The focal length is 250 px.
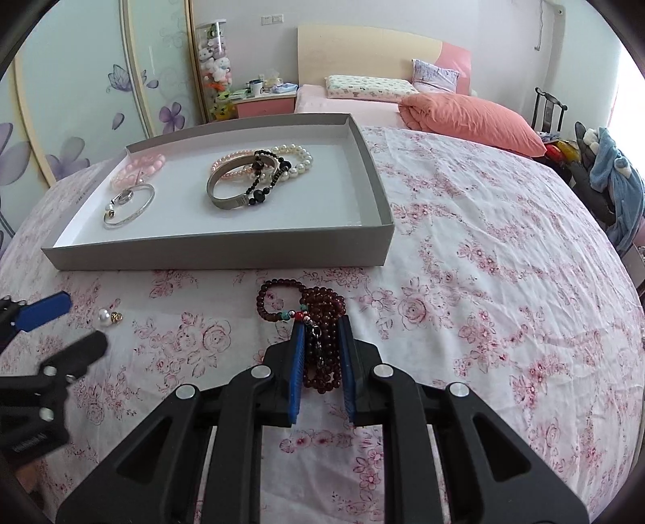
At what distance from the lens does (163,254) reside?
136 millimetres

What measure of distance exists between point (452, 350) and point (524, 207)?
214 mm

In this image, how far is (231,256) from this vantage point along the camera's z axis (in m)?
0.14

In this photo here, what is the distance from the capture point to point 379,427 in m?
0.10

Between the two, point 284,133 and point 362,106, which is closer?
point 284,133

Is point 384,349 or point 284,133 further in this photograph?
point 284,133

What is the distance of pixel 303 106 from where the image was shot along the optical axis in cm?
129.0

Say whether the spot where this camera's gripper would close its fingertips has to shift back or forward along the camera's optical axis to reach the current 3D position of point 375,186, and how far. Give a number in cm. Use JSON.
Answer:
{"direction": "forward", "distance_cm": 3.7}

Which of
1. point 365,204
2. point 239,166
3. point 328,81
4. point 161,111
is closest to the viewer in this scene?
point 365,204

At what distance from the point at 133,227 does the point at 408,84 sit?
199.3 cm

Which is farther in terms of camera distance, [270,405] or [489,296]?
[489,296]

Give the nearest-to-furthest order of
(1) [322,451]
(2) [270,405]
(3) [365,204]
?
(2) [270,405], (1) [322,451], (3) [365,204]

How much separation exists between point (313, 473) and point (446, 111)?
45.66 inches

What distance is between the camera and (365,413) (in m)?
0.06

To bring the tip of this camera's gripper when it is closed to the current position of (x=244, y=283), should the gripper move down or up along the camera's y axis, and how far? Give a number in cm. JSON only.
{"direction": "up", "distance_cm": 2.3}

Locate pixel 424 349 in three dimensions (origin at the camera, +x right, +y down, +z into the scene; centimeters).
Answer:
(5.5, 4.7, 12.0)

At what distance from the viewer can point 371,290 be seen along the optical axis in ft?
0.48

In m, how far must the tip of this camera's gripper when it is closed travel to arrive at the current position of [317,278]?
0.03

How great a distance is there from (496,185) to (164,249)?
332 mm

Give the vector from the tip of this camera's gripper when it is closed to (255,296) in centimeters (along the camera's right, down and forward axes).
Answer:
(-4.0, -1.6, 1.3)

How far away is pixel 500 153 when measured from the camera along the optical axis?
0.31 m

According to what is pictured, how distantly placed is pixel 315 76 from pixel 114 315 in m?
2.10

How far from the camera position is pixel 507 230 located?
0.18 metres

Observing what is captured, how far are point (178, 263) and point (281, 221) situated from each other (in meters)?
0.08

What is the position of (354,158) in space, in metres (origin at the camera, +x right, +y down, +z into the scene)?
(0.032, -0.102, 0.230)

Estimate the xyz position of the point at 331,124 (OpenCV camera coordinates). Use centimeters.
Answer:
(1.1, -16.5, 26.8)

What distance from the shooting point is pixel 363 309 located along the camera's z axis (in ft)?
0.45
